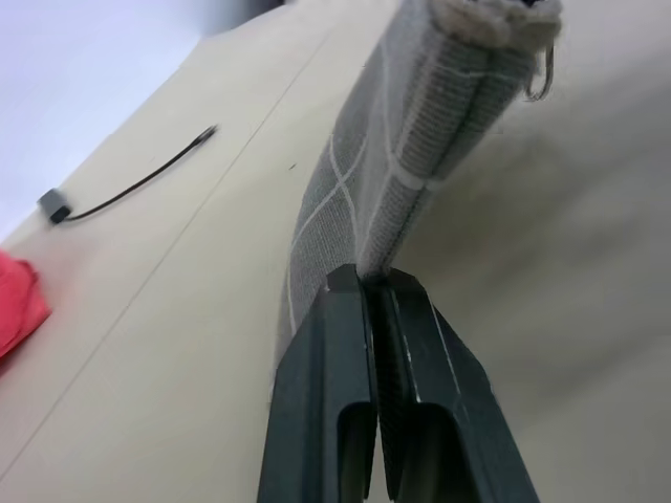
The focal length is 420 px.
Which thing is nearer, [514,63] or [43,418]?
[514,63]

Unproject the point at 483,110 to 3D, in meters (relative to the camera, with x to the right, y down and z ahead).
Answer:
(0.022, -0.020, 0.059)

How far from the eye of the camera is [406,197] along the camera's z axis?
0.066 meters

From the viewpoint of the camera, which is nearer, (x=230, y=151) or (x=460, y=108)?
(x=460, y=108)

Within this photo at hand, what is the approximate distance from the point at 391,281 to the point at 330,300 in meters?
0.013

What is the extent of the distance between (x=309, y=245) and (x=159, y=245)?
21.2cm

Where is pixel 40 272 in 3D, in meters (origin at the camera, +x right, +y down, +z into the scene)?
(-0.269, 0.020, 0.379)

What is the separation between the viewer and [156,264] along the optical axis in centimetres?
29.1

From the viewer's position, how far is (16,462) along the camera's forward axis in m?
0.223

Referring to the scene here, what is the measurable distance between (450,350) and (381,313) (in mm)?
13

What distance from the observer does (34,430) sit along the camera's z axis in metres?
0.235

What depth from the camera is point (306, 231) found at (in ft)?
0.448

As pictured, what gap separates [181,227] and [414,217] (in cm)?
27.0

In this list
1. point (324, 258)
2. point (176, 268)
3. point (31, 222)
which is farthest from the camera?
point (31, 222)

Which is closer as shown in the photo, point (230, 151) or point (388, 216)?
point (388, 216)

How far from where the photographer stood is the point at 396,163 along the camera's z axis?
6.3 centimetres

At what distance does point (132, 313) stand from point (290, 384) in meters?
0.242

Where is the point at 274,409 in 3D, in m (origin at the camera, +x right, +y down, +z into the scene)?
(-0.009, 0.023, 0.060)

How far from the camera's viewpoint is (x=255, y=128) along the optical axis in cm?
36.2

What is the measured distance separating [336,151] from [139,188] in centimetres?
33.0

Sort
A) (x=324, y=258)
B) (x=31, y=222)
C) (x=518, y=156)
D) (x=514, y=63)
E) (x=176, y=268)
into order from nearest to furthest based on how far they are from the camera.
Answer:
(x=514, y=63)
(x=324, y=258)
(x=518, y=156)
(x=176, y=268)
(x=31, y=222)

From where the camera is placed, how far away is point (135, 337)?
251mm

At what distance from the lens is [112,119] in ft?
1.905
